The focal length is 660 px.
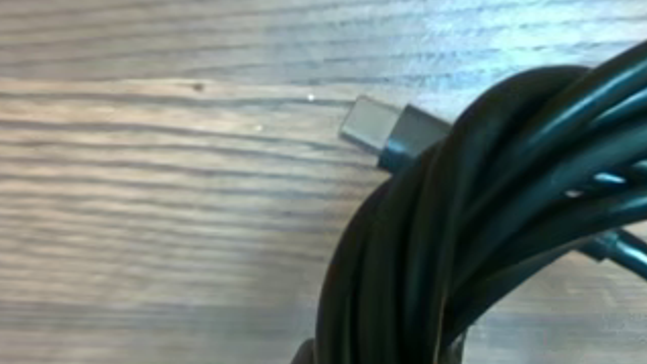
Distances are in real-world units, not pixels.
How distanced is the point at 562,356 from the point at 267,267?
100mm

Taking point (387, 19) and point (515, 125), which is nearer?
point (515, 125)

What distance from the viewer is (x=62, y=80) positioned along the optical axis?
223 mm

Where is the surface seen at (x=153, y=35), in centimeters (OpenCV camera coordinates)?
(-5.5, -4.8, 22.0)

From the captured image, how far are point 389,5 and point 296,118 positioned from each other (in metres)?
0.05

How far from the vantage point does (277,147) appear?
21.7cm

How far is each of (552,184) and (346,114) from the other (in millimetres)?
129

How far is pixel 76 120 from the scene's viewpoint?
0.22 meters

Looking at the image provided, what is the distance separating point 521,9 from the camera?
0.681 ft

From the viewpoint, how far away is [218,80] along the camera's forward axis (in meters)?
0.22

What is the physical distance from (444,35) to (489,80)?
0.81 inches

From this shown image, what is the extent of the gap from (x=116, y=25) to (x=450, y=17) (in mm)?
109

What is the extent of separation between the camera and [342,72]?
21.4cm

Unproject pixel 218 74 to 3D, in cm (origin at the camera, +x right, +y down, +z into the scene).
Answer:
(-3.4, -3.5, 21.8)

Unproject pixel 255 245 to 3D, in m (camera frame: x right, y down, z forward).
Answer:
(-0.021, 0.020, 0.219)

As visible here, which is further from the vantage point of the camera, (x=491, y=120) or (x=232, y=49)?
(x=232, y=49)

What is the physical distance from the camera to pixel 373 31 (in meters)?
0.21

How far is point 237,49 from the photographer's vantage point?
0.712 ft

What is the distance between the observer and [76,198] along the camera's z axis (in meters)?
0.22

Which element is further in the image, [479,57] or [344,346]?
[479,57]
